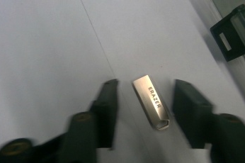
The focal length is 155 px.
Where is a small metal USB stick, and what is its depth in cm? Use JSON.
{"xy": [151, 102], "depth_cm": 10.7}
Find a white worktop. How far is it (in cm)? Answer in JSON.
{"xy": [35, 45], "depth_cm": 11.6}
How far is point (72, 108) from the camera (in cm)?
11.0
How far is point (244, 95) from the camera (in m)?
0.11
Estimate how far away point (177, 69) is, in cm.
11.2
